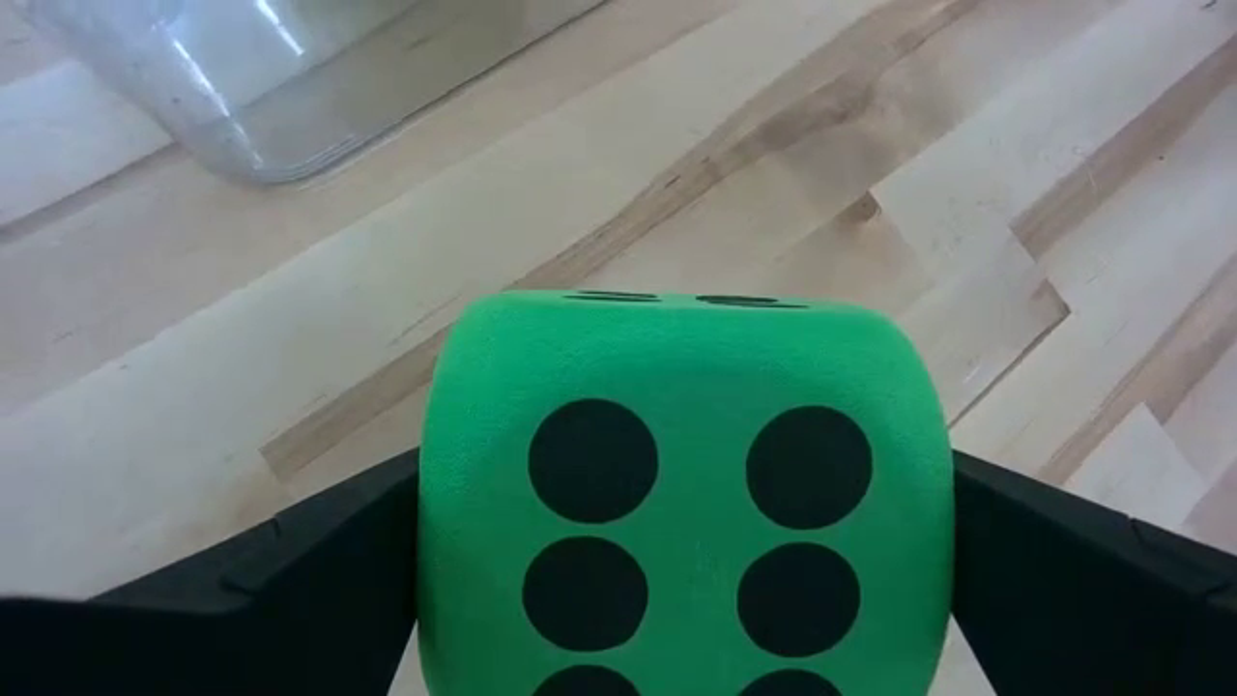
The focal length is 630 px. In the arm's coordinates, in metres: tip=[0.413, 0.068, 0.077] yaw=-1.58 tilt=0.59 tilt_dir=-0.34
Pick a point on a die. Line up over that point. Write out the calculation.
Die: pixel (685, 519)
Going straight down, the gripper lands at: (681, 463)
Gap right in the picture ≈ -0.008 m
Gap up in the picture ≈ -0.008 m
Picture right, in the arm's axes = (cos(yaw), sin(yaw)) = (cos(-1.58), sin(-1.58)) = (-0.009, -1.000)
Picture up, in the arm's axes = (-sin(yaw), cos(yaw)) = (1.000, -0.009)
Move = gap right × picture right + gap up × picture up = -0.008 × (-0.009, -1.000) + (-0.008) × (1.000, -0.009) = (-0.008, 0.008) m
Goal = tip + move = (0.413, 0.068) + (-0.008, 0.008) = (0.405, 0.076) m
Length of the move = √((-0.008)² + 0.008²) = 0.011 m
Lined up already (within 0.02 m)? 0.011 < 0.02, so yes
